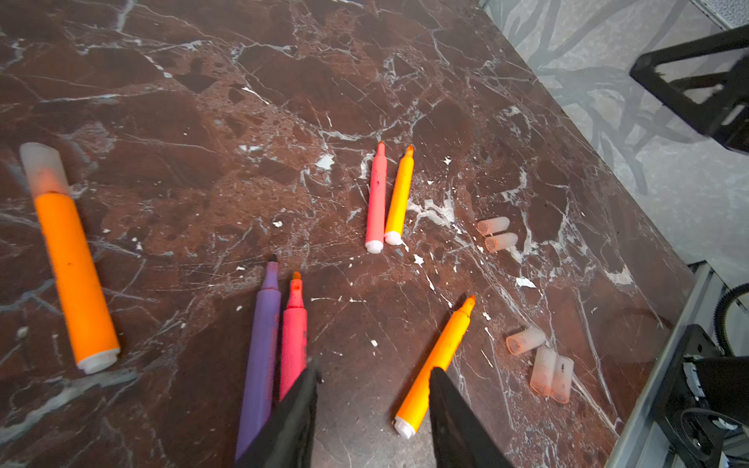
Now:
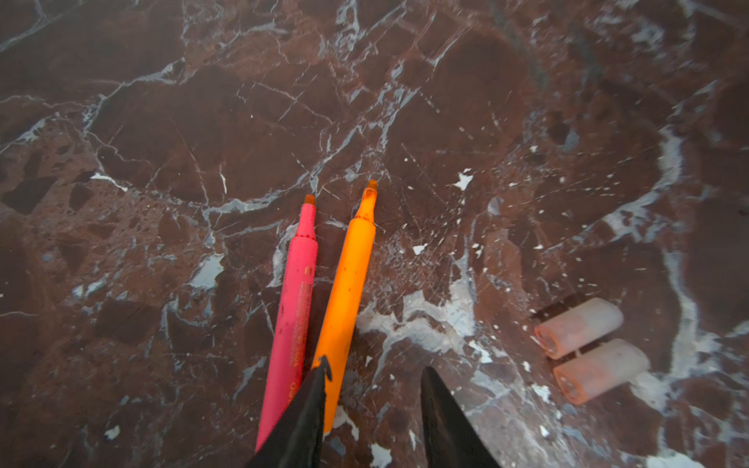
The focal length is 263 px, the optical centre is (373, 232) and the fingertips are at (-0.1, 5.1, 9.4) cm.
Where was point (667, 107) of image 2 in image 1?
[522, 159]
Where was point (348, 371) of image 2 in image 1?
[403, 223]
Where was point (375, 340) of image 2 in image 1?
[413, 214]
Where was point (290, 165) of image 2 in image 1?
[365, 125]
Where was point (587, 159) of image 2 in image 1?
[494, 169]
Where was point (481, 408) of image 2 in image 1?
[458, 249]
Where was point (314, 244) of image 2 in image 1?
[387, 162]
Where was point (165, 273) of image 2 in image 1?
[299, 154]
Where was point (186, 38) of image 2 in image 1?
[297, 36]
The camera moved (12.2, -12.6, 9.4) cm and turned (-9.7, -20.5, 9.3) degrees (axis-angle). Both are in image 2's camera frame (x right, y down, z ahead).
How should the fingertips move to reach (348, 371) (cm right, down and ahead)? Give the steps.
In image 1: (403, 223)
Lens distortion: small
Corrected for the turn = (403, 223) rotated by (9.7, 20.5, -9.3) degrees = (503, 160)
Shift in y = 160 - 371 = -211 px
Pixels from centre = 160 - 232 = -72 px
Depth = (focal length * move down - pixels from centre * move ahead) / shift = (263 * (-12.6) - (-72) * 9.4) / (-211) = (-3313.8 - (-676.8)) / (-211) = -2637 / (-211) = 12.5 cm
Right of the camera: about -1.2 cm
Down from the camera: about 6.2 cm
Offset = (right, down, depth) - fingertips = (-1.2, 6.2, 12.5) - (-0.1, 5.1, 9.4) = (-1.1, 1.1, 3.1) cm
Between the fingers? no
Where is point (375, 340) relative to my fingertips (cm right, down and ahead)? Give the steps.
In image 1: (413, 214)
Lens distortion: small
Corrected for the turn = (413, 214) rotated by (9.7, 20.5, -9.3) degrees = (514, 147)
Shift in y = 147 - 340 = -193 px
Pixels from centre = 147 - 232 = -85 px
Depth = (focal length * move down - pixels from centre * move ahead) / shift = (263 * (-12.6) - (-85) * 9.4) / (-193) = (-3313.8 - (-799)) / (-193) = -2514.8 / (-193) = 13.0 cm
Right of the camera: about 0.1 cm
Down from the camera: about 5.0 cm
Offset = (right, down, depth) - fingertips = (0.1, 5.0, 13.0) - (-0.1, 5.1, 9.4) = (0.2, -0.1, 3.6) cm
Between the fingers? no
